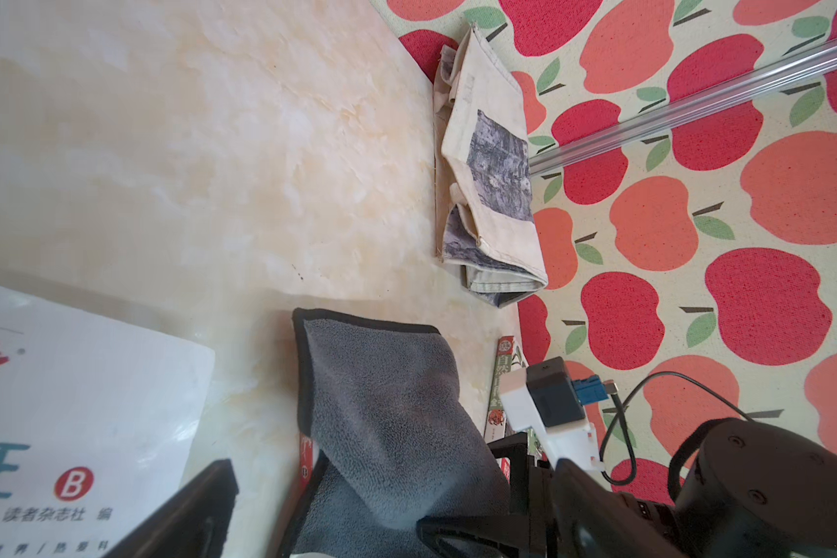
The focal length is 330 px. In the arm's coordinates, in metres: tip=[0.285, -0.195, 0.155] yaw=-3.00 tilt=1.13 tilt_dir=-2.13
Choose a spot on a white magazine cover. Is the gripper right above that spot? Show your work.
White magazine cover: at (57, 386)
Going straight down, the gripper lands at: (178, 438)
Error right in the picture ≈ -0.056 m
Error up in the picture ≈ 0.024 m
Picture right, in the arm's axes = (cos(yaw), sin(yaw)) = (cos(-3.00), sin(-3.00)) = (-0.990, -0.141)
Picture up, in the arm's axes = (-sin(yaw), cos(yaw)) = (0.141, -0.990)
Move = error right · picture right + error up · picture up = -0.056 · (-0.990, -0.141) + 0.024 · (0.141, -0.990) = (0.059, -0.016) m
New position = tip + move = (0.285, -0.195) + (0.059, -0.016) = (0.344, -0.211) m
Length of the move = √(0.059² + (-0.016)²) = 0.061 m
Lined up (within 0.02 m)? 0.061 ≥ 0.02, so no
